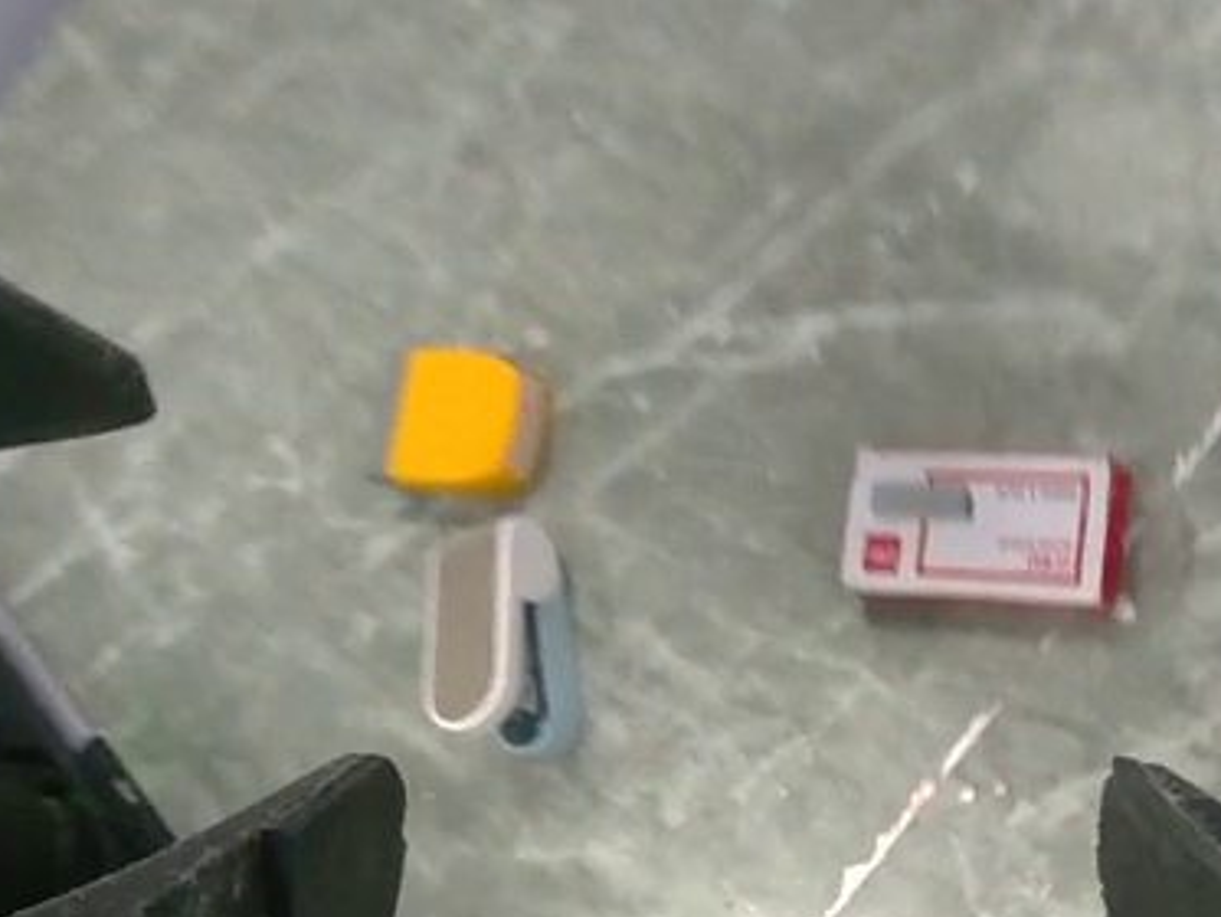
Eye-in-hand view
Q: Would the red-and-white box seen at [973, 525] make it through a 1.6 centimetres-wide passage? Yes or no?
A: no
Q: What's the real length of the red-and-white box seen at [973, 525], longest dimension, in centimetres?
A: 7.2
Q: Along the viewing direction, how far away is the red-and-white box seen at [973, 525], in centimetres?
A: 35.7
